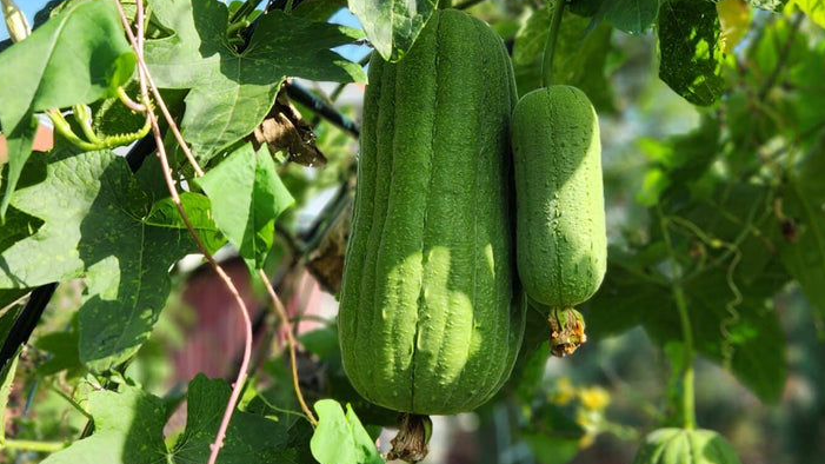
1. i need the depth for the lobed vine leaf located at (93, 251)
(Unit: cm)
76.4 centimeters
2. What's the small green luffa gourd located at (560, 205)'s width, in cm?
5.3 centimeters
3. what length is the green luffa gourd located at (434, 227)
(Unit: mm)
247 millimeters
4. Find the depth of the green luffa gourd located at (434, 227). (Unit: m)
0.794 meters
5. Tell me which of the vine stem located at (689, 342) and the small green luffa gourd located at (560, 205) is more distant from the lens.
the vine stem
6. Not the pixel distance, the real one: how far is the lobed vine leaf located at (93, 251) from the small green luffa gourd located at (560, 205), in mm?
274 millimeters
